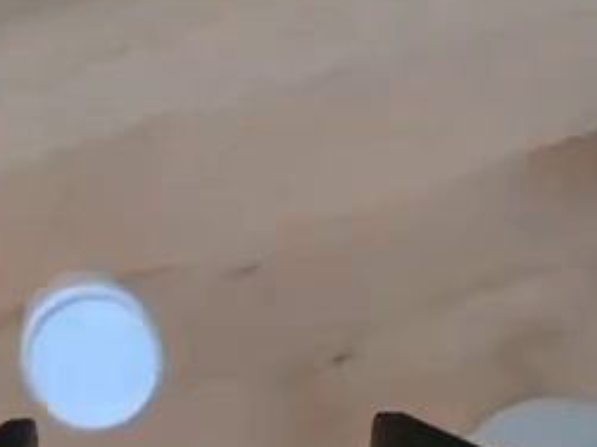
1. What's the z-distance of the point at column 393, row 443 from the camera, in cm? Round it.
10 cm.
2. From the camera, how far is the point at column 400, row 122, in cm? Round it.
31 cm.
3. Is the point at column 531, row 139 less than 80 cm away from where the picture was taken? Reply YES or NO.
YES.
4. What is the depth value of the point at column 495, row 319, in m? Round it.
0.33 m.
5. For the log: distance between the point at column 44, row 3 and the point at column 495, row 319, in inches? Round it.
8 in.
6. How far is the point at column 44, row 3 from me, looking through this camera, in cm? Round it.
27 cm.
